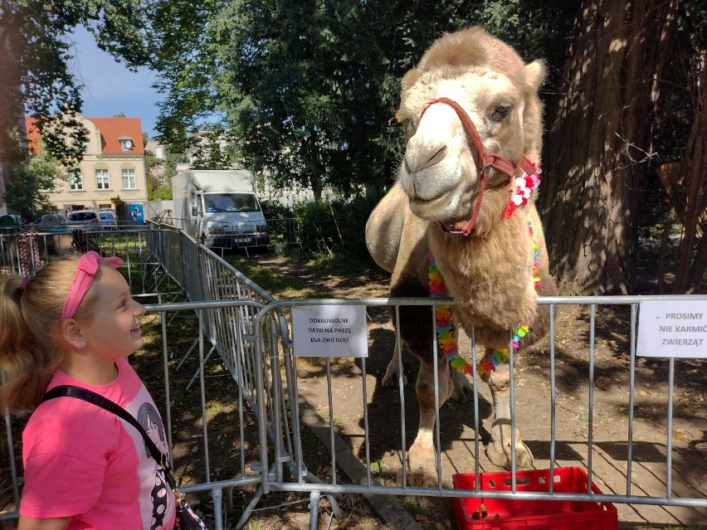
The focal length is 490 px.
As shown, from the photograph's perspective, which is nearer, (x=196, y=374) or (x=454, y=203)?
(x=454, y=203)

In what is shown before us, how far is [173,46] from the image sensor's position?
21.7 meters

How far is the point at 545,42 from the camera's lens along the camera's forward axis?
7.38 meters

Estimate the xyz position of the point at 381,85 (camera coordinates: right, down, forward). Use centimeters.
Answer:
(51, -326, 887)

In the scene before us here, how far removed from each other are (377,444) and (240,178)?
54.0 feet

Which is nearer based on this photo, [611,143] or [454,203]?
[454,203]

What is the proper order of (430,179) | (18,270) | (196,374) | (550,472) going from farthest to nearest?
1. (18,270)
2. (196,374)
3. (550,472)
4. (430,179)

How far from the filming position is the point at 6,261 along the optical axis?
34.4 ft

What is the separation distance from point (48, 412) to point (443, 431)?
3.32 m

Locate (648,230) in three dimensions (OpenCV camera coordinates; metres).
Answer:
(5.05, -0.60, 8.34)

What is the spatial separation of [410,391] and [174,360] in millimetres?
3064

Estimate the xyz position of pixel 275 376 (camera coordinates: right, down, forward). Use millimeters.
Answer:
(-462, 656, 2873)

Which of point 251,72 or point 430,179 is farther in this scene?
point 251,72

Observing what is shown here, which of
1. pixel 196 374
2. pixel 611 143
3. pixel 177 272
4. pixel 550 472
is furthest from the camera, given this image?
pixel 177 272

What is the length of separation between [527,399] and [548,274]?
174 cm

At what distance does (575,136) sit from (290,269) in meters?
8.90

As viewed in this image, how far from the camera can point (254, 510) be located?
291cm

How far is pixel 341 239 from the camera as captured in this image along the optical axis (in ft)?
48.5

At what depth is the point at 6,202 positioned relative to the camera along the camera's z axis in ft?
117

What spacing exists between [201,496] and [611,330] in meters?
5.32

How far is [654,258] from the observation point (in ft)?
27.6

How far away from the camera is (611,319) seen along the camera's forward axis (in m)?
6.57

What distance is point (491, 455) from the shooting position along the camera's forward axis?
3.64 metres
